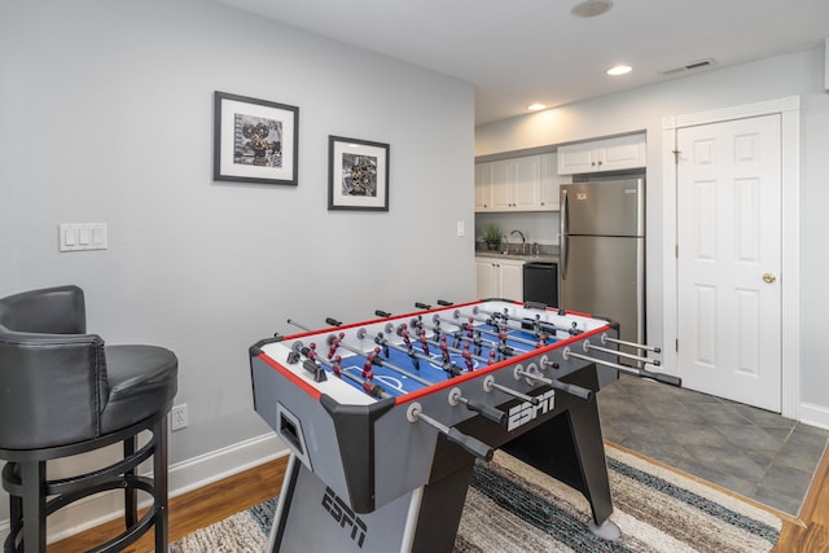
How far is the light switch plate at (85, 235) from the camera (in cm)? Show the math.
Opposite edges: (58, 238), (107, 236)
Actual size ~ 21.2 cm
Size in the image = sqrt((107 - 58)**2 + (238 - 236)**2) = 49 px
Focal length ~ 430 px
Distance from the camera = focal length * actual size / size in the image = 430 * 21.2 / 49 = 186.0 cm
